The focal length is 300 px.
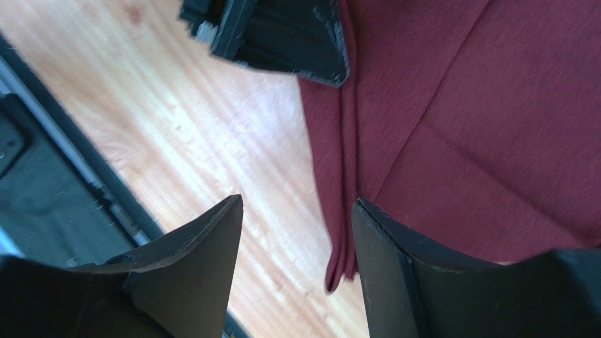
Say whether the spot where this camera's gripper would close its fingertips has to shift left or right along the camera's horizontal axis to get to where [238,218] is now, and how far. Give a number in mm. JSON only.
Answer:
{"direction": "left", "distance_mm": 27}

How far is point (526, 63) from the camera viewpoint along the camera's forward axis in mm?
193

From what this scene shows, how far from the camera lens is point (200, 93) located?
0.823ft

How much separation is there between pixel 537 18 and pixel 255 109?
19.8 centimetres

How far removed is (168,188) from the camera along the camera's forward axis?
0.274m

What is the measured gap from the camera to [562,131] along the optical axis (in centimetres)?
19.5

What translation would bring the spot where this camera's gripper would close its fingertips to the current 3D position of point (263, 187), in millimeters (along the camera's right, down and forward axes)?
(-27, -1, 102)

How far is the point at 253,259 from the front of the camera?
26.5 cm

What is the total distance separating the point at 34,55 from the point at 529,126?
418mm

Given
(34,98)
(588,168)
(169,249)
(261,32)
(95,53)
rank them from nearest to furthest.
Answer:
1. (169,249)
2. (261,32)
3. (588,168)
4. (95,53)
5. (34,98)

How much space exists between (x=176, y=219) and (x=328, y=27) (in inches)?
8.33

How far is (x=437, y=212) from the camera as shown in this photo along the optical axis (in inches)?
8.75

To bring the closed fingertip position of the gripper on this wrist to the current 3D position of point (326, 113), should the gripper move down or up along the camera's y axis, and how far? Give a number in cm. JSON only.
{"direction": "up", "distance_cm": 5.8}

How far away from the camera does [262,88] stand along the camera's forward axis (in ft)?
0.780

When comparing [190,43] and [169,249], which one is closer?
[169,249]

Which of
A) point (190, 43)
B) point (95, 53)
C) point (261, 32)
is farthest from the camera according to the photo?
point (95, 53)

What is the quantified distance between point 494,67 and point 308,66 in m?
0.127

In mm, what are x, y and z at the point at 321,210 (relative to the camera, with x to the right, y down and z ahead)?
(20, 34, 240)

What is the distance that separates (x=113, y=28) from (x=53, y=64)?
76 mm

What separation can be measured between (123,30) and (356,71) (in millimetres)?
202

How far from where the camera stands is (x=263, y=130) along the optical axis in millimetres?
244

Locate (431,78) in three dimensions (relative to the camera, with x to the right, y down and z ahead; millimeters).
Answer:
(93, -62, 208)

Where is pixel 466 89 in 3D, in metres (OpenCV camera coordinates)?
(0.116, -0.054, 0.204)

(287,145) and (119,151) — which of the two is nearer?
(287,145)

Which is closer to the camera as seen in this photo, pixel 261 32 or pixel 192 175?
pixel 261 32

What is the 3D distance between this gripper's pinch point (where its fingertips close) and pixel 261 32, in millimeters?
86

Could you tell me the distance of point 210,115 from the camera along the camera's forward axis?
0.252 metres
